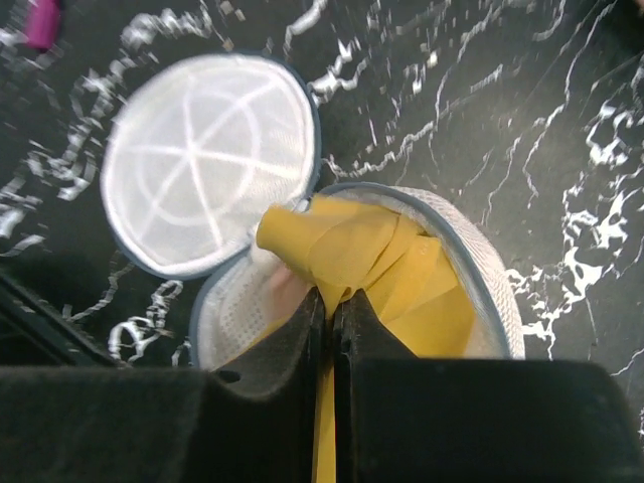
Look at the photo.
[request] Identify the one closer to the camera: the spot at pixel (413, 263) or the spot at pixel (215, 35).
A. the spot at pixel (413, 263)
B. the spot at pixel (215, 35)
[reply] A.
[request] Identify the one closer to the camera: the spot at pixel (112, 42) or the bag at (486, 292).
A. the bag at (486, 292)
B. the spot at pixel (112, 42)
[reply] A.
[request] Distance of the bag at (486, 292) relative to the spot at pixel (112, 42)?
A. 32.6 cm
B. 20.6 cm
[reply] A.
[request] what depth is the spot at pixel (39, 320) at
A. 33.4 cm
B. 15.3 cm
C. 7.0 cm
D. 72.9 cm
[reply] A.
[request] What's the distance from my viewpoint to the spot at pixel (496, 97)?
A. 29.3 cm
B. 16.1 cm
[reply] A.
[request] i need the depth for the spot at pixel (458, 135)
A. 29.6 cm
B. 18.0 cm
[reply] A.
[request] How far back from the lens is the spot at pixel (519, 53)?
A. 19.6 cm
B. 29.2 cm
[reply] B.
